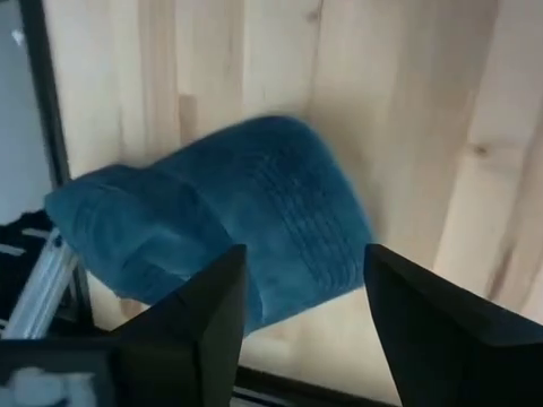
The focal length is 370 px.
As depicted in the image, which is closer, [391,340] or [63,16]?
[391,340]

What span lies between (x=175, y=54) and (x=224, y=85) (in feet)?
0.119

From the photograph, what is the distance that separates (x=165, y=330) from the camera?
0.197 ft

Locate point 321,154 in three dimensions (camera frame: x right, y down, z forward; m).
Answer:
(0.028, -0.027, 0.203)

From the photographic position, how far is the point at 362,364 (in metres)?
0.276

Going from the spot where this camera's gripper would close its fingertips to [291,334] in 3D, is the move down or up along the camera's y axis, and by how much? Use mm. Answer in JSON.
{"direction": "down", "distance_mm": 83}

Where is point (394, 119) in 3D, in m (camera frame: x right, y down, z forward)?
(0.070, -0.048, 0.208)

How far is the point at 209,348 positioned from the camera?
0.220ft

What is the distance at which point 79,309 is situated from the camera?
0.337 m

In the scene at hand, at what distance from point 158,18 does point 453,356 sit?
0.236 m

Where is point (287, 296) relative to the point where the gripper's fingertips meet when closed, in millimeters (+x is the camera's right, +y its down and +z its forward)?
(-3, 37, 109)

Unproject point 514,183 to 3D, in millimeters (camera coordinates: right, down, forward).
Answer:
(137, -11, 203)

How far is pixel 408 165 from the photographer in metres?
0.215

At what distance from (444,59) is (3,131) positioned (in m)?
0.319

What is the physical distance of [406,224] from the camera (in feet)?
0.748

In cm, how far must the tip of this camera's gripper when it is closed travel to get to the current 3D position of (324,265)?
10.3

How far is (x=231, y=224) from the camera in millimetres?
209

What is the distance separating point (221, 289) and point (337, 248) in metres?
0.138

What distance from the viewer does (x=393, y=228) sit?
232 mm

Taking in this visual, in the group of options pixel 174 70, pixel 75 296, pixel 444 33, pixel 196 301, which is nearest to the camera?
pixel 196 301

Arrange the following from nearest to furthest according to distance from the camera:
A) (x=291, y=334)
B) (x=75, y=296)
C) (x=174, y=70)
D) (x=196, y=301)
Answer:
(x=196, y=301), (x=174, y=70), (x=291, y=334), (x=75, y=296)

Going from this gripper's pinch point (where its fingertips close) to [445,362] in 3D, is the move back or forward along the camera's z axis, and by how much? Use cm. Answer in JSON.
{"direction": "back", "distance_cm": 4.4}

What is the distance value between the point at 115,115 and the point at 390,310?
235 millimetres

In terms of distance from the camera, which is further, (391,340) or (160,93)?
(160,93)

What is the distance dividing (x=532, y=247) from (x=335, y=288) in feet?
0.390

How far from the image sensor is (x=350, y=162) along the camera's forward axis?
0.735 feet
